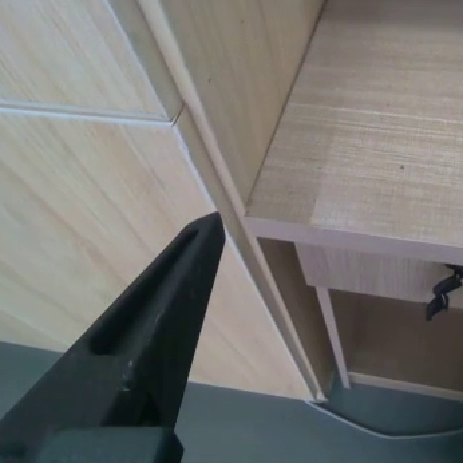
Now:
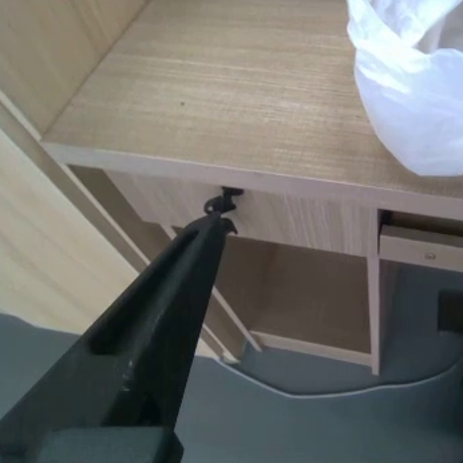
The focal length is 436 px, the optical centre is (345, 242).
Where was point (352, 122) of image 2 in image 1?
out of view
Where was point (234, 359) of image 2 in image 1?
[324, 398]
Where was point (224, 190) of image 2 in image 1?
[451, 268]
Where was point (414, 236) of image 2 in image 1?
out of view
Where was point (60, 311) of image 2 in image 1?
hidden
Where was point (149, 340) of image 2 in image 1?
on the gripper
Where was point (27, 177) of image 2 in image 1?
hidden
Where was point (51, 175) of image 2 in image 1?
[241, 251]
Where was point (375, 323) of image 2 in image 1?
out of view
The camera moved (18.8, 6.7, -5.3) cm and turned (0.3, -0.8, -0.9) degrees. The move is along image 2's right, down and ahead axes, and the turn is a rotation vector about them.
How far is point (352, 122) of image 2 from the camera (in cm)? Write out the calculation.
Same point in image 1: out of view, so can't triangulate
Estimated depth ≈ 35.6 cm
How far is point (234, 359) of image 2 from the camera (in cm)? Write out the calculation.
Same point in image 1: (324, 398)
Lens distortion: small
Corrected for the turn = (324, 398) rotated by (-0.3, 0.8, 0.9) degrees = (328, 400)
Disparity in x = 328 − 234 = 94 px
Pixels from centre = 328 − 345 = -17 px
Depth = (focal length × move right − pixels from centre × move ahead) / disparity = (436 × 18.8 − (-17) × (-5.3)) / 94 = (8196.8 − 90.1) / 94 = 8106.7 / 94 = 86.2 cm
